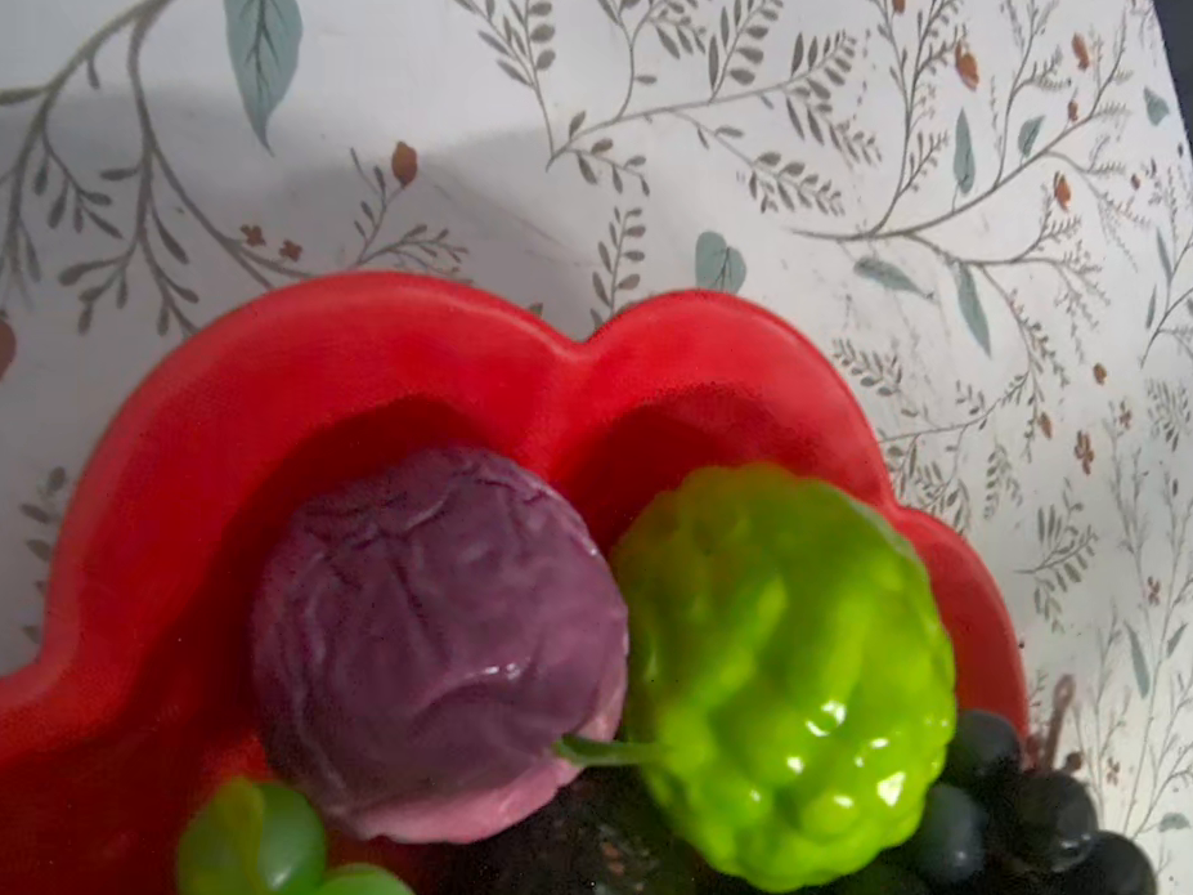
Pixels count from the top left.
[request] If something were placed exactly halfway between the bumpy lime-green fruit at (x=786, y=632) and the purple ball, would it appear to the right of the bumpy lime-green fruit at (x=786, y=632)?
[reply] no
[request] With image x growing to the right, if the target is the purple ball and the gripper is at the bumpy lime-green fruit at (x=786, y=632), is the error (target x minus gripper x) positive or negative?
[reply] negative
